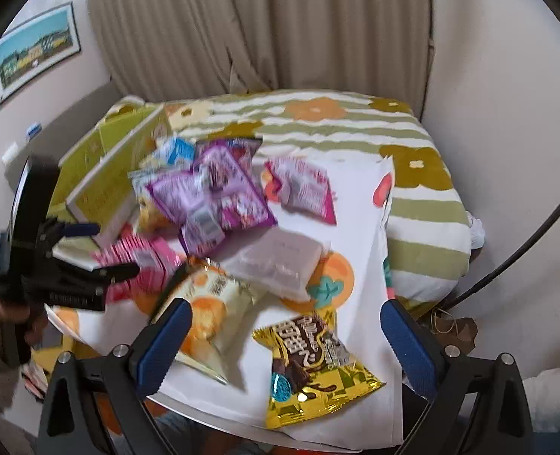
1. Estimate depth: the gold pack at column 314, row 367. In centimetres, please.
13.9
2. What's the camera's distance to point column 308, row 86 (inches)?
45.6
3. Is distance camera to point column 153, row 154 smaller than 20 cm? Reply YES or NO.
NO
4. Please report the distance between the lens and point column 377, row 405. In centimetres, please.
11.2
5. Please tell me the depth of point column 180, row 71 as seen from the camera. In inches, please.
46.9
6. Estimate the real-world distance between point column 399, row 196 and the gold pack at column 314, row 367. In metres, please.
0.525
